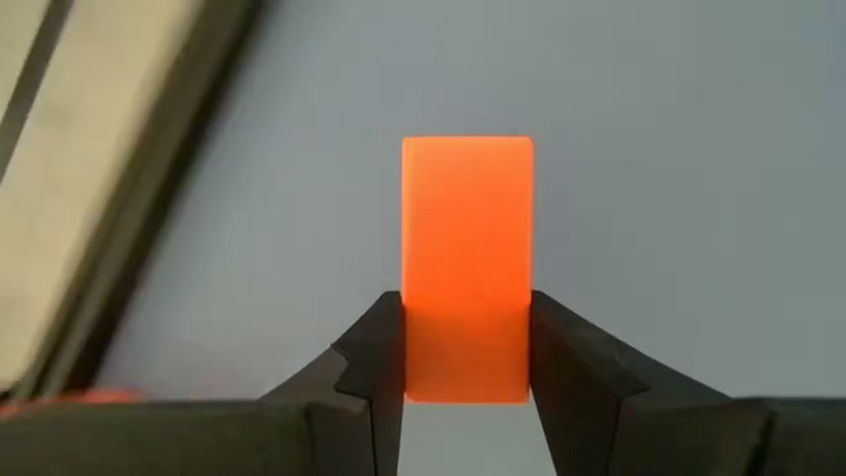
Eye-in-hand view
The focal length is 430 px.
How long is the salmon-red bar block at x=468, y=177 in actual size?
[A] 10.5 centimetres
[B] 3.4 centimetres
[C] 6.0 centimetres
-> C
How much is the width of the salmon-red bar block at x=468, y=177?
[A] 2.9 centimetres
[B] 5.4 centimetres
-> A
